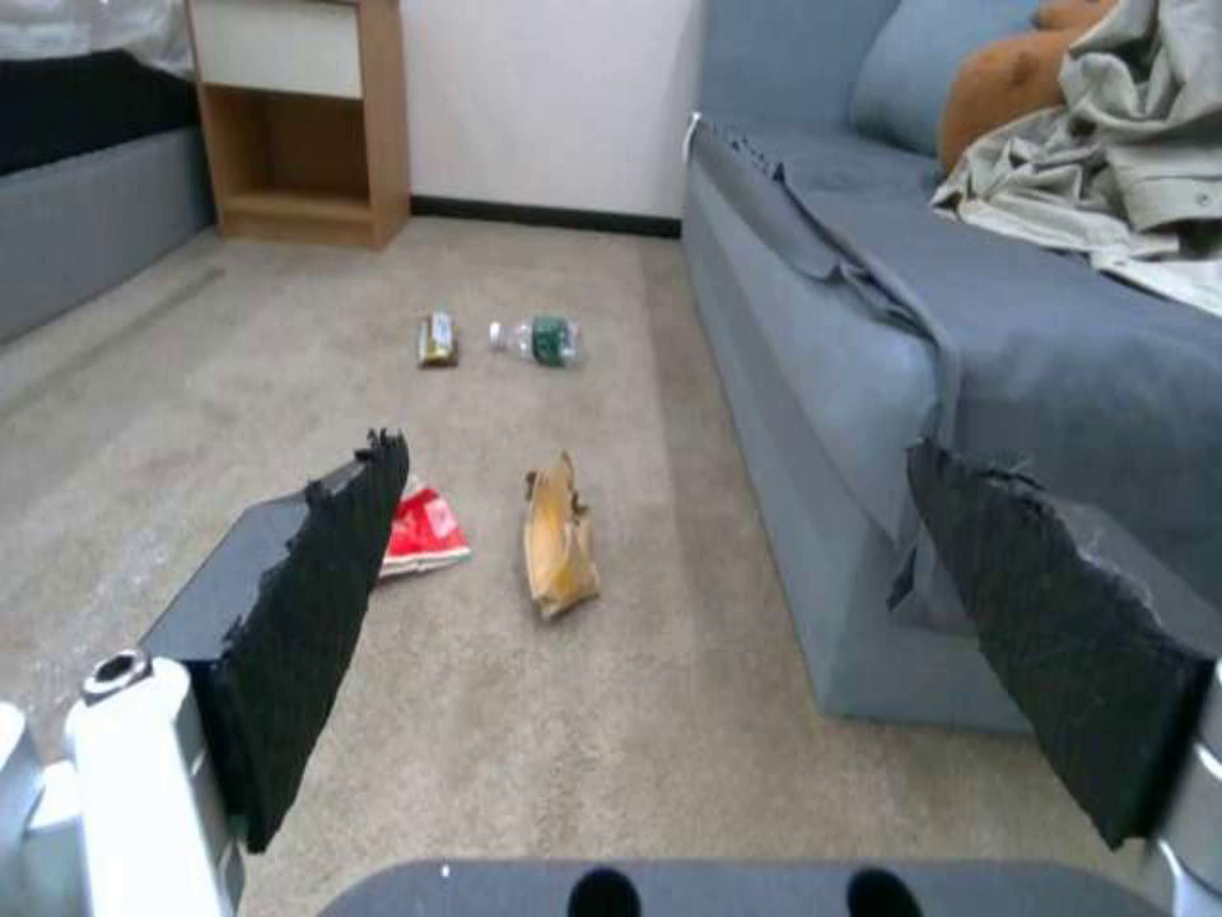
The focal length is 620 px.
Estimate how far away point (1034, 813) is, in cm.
56.4
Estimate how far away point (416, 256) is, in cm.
159.4
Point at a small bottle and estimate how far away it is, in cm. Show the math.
Location: (549, 339)
Edges: (490, 341), (579, 341)
Apparent size = 579 - 490 = 89 px
Physical size ~ 17.8 cm
Depth = focal length * physical size / apparent size = 620 * 17.8 / 89 = 124.0 cm
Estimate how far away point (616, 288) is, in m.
1.535
